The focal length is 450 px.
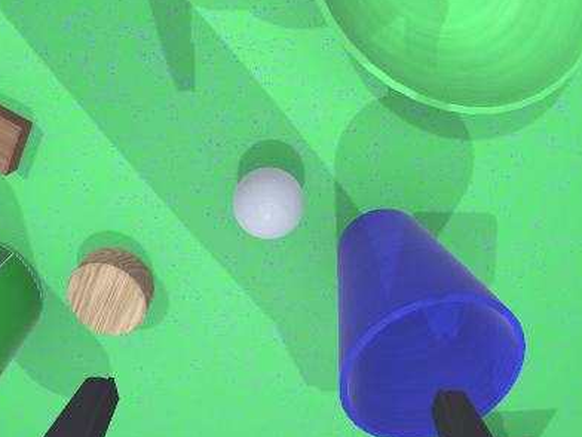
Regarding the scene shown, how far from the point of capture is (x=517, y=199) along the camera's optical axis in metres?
0.24

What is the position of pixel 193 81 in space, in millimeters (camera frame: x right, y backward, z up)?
(-47, -211, 67)

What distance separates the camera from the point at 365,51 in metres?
0.17

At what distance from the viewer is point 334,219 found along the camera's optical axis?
0.790ft

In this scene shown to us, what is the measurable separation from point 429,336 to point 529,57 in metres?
0.14

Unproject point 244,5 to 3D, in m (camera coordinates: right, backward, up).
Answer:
(-0.021, -0.198, 0.101)

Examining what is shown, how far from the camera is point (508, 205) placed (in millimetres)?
240

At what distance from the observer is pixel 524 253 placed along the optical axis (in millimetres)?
253

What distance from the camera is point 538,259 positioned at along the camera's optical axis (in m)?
0.25

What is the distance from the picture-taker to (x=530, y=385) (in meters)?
0.30

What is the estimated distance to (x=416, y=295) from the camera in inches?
5.64

